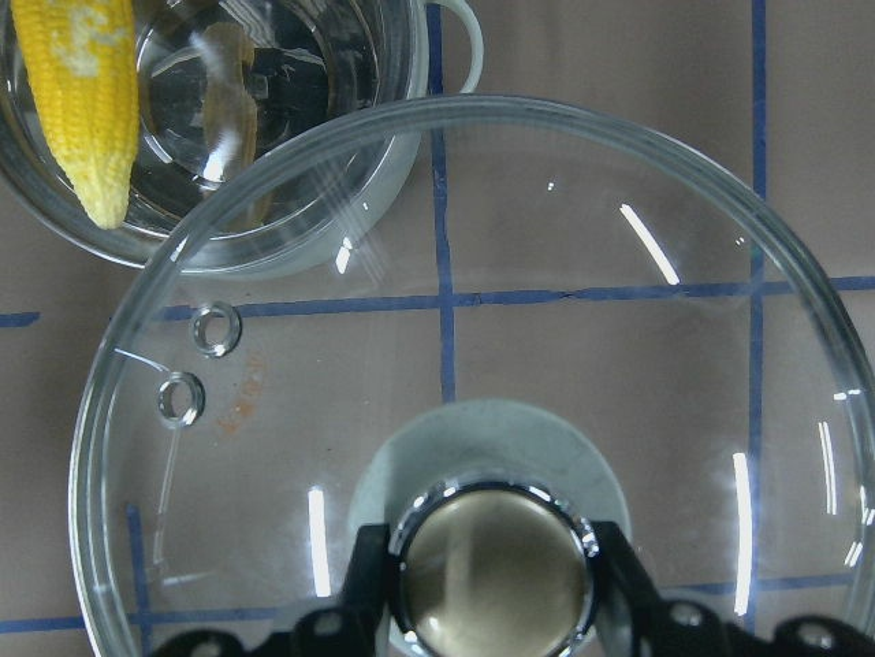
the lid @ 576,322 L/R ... right
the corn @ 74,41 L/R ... left
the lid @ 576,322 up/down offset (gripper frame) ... 2.7 cm up
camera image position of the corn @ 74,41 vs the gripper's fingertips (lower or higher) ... higher
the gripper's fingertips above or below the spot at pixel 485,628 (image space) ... above
